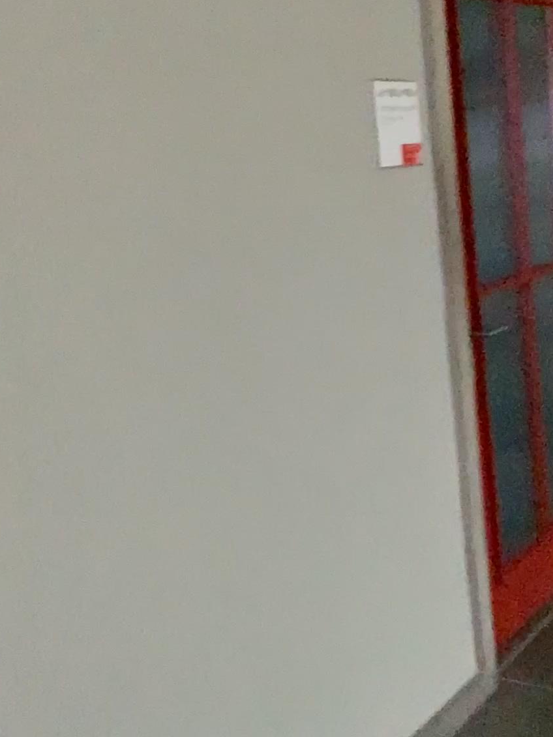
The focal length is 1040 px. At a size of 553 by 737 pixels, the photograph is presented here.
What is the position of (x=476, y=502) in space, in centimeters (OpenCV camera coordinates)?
(57, 38, 294)

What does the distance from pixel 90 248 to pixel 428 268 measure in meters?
1.17

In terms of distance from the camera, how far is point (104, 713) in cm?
183

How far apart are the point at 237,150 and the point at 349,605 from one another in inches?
42.5

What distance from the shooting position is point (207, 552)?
6.69ft

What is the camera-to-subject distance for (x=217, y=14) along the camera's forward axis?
203 cm

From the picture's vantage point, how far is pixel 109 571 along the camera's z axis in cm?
183

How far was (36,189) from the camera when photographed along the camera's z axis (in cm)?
168

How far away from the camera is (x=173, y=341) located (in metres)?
1.94

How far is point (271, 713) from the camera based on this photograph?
222 centimetres

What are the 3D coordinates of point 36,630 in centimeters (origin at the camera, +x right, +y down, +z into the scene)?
(-38, 42, 170)

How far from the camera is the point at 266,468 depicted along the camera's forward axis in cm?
218

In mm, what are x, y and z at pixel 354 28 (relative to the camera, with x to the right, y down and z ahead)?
(183, -799, 2429)

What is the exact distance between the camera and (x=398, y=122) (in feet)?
8.49

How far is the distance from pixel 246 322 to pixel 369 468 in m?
0.58
